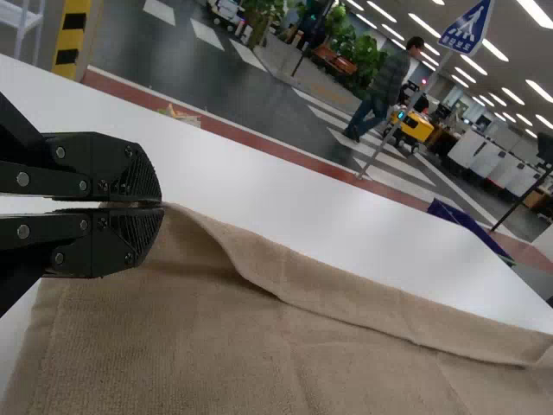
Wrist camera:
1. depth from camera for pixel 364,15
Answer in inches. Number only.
322.6
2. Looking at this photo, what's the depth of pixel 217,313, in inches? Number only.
11.2
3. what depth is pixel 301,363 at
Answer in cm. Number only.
28.3
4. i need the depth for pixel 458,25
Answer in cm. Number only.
311.7
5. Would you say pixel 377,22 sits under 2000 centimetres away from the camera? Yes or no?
Yes.
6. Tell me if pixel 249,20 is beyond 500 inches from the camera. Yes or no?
No.
